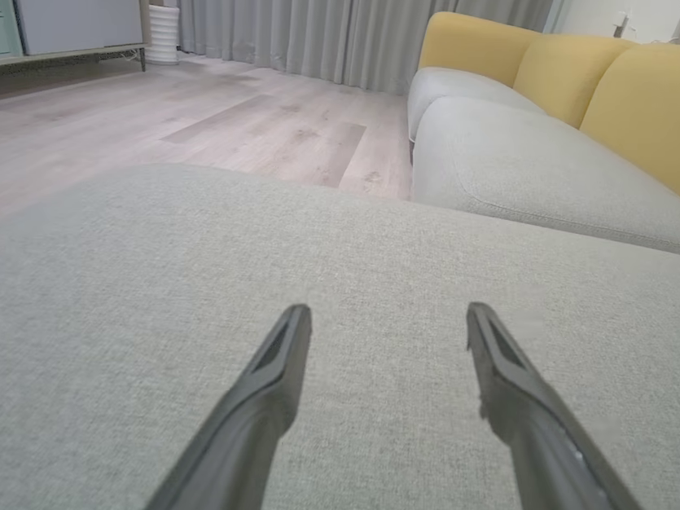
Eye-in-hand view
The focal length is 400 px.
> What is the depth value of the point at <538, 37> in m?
2.4
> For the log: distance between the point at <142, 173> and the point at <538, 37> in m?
2.7
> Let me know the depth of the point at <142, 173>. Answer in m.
0.5
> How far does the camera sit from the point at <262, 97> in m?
2.6
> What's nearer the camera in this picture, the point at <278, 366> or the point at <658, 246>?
point at <278, 366>
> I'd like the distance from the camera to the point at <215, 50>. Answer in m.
3.7
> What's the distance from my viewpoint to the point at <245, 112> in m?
2.2
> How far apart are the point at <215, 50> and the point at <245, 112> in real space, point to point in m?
1.9
